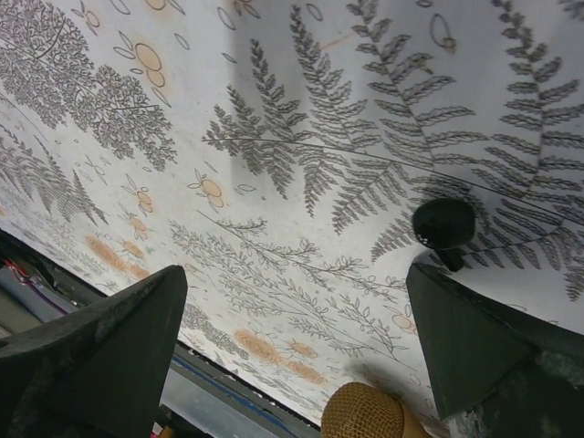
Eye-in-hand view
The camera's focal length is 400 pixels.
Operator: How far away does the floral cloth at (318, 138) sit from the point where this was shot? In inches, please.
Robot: ~5.0 inches.
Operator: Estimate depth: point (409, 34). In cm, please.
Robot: ~9.2 centimeters.
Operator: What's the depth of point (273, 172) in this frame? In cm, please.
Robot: ~15.1 centimeters.
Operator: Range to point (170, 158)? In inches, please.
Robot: ~7.1 inches.
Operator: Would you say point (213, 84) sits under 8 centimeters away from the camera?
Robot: No.
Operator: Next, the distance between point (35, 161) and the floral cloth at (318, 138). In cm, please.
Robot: ~22.5 centimeters.
